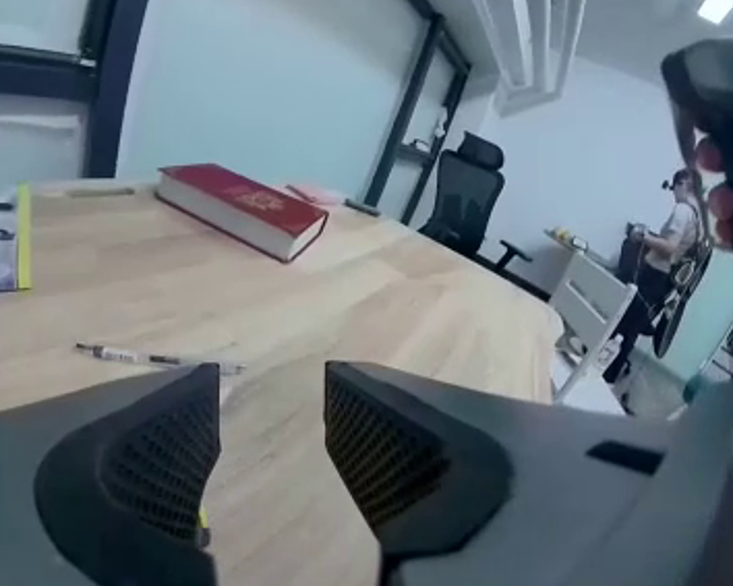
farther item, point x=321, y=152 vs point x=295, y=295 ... Point x=321, y=152.
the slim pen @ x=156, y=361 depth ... 22 cm.
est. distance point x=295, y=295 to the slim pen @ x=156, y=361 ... 20 cm.
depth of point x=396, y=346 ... 40 cm.
